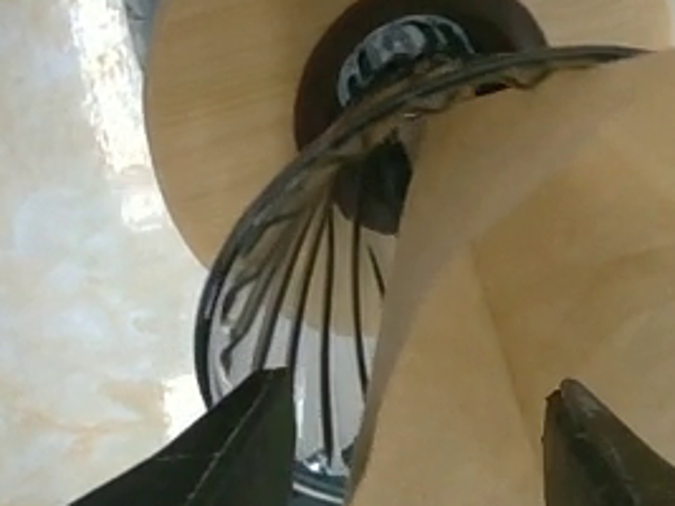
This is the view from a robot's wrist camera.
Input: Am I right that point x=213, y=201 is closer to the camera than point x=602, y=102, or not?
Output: no
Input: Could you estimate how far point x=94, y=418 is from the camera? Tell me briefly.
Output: Measured from the camera, point x=94, y=418 is 36.5 cm away.
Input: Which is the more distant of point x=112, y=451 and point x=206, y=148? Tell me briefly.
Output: Looking at point x=112, y=451 and point x=206, y=148, the one further back is point x=112, y=451.
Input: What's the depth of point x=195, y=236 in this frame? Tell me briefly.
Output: The camera sees point x=195, y=236 at a depth of 21.7 cm.
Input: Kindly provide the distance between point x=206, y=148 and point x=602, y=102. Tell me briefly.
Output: The estimated distance from point x=602, y=102 to point x=206, y=148 is 9.9 cm.
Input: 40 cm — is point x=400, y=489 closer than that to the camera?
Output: yes
